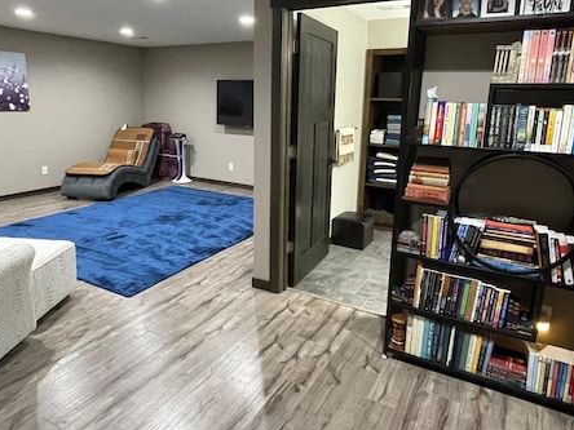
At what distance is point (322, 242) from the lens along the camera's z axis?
367 cm

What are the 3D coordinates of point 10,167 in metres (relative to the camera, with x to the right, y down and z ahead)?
(-3.75, -0.66, 5.44)

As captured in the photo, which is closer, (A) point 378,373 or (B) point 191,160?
(A) point 378,373

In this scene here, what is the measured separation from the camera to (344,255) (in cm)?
387

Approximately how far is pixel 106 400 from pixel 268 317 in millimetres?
1075

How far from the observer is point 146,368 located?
7.32ft

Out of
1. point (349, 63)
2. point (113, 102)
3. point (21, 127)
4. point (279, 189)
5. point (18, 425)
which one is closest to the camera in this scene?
point (18, 425)

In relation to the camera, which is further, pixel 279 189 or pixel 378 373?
pixel 279 189

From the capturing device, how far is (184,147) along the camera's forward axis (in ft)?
22.8

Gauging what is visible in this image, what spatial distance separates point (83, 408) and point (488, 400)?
6.34 feet

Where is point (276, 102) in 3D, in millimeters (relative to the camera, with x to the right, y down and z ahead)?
(-74, -757, 2668)

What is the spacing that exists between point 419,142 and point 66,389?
2.15m

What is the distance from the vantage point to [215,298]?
9.75 ft

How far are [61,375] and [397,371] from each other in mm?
1770

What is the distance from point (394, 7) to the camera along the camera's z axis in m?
3.44

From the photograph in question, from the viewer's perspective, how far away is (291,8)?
2460 mm

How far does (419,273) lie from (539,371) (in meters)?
0.69

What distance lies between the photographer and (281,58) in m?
2.57

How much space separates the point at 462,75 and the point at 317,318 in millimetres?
1720

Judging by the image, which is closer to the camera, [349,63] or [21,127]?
[349,63]

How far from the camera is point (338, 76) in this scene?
3603 millimetres

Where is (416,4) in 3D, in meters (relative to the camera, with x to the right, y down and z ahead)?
(0.68, -1.10, 2.04)

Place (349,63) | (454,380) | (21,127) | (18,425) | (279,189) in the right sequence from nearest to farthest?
(18,425) → (454,380) → (279,189) → (349,63) → (21,127)
